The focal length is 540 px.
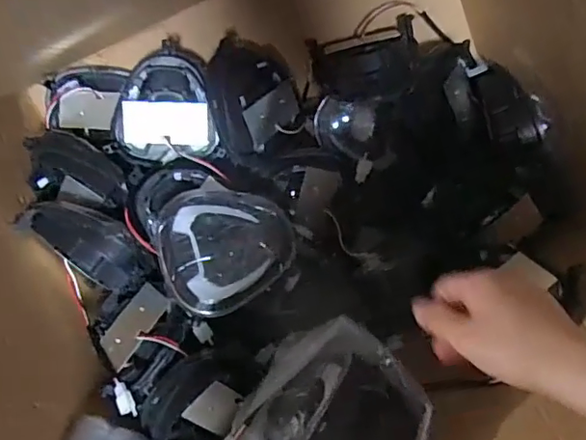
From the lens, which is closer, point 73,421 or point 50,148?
point 73,421

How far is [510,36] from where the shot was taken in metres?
0.673

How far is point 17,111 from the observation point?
2.367 ft

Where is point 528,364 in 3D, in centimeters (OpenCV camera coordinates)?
(14.3, 8.8, 32.8)

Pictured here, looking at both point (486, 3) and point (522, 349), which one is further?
point (486, 3)

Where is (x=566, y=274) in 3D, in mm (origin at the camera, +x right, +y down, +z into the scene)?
(300, 60, 591)

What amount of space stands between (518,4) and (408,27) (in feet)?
0.440

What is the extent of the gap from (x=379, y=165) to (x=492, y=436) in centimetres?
36.7

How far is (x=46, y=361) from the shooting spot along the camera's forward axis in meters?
0.568

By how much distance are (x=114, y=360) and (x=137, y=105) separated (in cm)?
30.6

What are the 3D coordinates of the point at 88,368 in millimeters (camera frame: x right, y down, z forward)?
(-230, 166, 616)

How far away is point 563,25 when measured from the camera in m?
0.557

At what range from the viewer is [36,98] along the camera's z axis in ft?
2.481

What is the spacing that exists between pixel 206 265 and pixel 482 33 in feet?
1.587

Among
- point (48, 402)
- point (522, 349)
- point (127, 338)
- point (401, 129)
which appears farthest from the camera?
point (401, 129)

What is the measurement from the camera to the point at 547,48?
60.6 cm

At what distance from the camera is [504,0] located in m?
0.651

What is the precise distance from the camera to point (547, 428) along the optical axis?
1.549 ft

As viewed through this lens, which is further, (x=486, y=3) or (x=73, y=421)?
(x=486, y=3)

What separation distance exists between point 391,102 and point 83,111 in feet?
1.327

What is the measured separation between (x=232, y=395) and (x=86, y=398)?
0.158m

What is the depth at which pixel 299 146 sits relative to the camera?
0.738m

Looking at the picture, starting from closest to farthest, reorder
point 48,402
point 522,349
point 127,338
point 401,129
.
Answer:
point 522,349 → point 48,402 → point 127,338 → point 401,129
